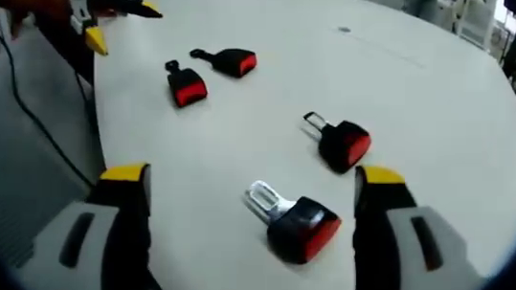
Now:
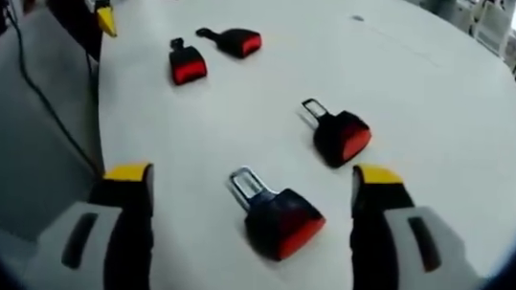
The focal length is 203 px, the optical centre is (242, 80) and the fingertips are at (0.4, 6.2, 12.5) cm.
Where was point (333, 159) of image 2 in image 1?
[338, 166]
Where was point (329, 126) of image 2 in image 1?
[332, 136]
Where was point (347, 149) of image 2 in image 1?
[351, 156]
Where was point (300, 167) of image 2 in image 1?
[308, 176]
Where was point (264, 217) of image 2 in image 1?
[285, 225]
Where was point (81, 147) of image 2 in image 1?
[81, 171]
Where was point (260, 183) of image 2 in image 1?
[275, 195]
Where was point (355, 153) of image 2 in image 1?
[358, 158]
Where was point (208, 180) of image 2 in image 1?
[222, 197]
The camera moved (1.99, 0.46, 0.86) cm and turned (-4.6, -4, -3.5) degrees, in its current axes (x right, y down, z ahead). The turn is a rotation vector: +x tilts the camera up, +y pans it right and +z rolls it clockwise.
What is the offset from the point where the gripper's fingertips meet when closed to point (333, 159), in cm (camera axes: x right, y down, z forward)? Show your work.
In image 1: (338, 166)
Lens distortion: too large to triangulate
Estimated depth: about 17.0 cm
Right of the camera: about 8.7 cm
Down from the camera: about 7.6 cm
From the fingertips = (right, down, depth) - fingertips = (8.7, 7.6, 17.0) - (0.4, 6.2, 12.5) = (8.3, 1.4, 4.5) cm
Would closing now pinch that exact spot? no
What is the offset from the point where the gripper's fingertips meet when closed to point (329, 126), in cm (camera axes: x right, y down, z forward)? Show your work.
In image 1: (332, 136)
Lens distortion: too large to triangulate
Estimated depth: about 17.9 cm
Right of the camera: about 8.4 cm
Down from the camera: about 4.5 cm
From the fingertips = (right, down, depth) - fingertips = (8.4, 4.5, 17.9) - (0.4, 6.2, 12.5) = (8.0, -1.7, 5.4) cm
Would closing now pinch that exact spot? no
